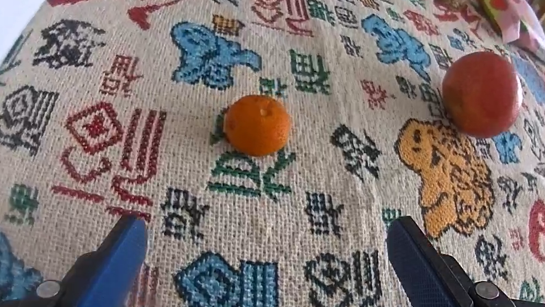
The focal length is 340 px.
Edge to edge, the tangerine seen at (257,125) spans 34 millimetres.
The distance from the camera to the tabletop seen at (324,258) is 152 millimetres.
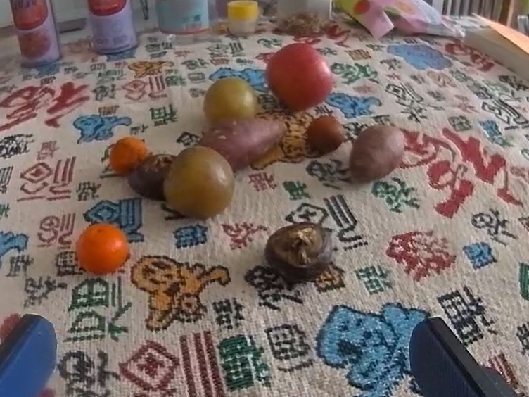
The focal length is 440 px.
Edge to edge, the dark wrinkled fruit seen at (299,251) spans 41 millimetres.
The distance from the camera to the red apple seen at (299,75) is 390 millimetres.
